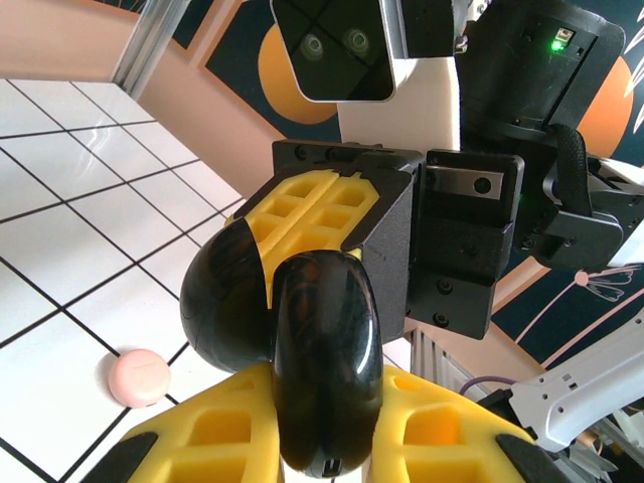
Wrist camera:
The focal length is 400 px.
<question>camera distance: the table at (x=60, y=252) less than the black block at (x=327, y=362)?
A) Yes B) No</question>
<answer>B) No</answer>
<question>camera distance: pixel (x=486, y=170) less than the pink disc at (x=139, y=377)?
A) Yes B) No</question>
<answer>A) Yes</answer>
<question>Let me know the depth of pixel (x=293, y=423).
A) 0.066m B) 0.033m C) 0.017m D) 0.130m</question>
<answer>A) 0.066m</answer>
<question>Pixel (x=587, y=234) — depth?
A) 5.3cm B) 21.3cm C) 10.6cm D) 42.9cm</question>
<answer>B) 21.3cm</answer>
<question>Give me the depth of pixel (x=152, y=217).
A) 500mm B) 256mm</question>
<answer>A) 500mm</answer>
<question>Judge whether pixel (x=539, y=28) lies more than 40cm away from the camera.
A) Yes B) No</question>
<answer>B) No</answer>
